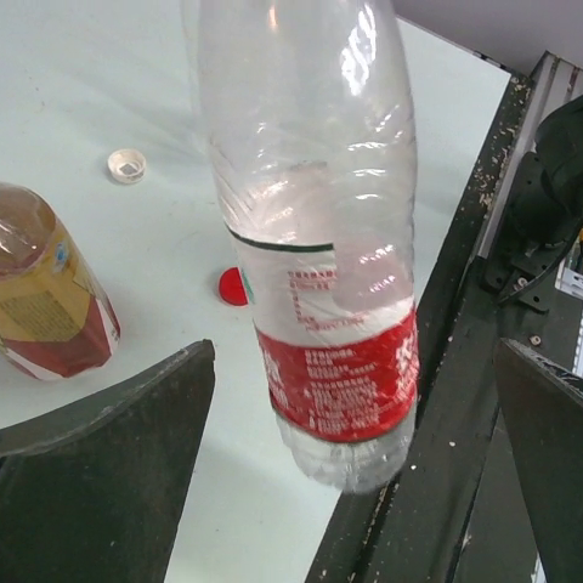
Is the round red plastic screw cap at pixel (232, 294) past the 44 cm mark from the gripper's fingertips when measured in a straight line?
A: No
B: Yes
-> A
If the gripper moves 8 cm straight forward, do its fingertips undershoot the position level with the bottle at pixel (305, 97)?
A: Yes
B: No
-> B
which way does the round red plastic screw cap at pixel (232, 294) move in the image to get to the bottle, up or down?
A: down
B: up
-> B
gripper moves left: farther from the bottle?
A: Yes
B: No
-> B
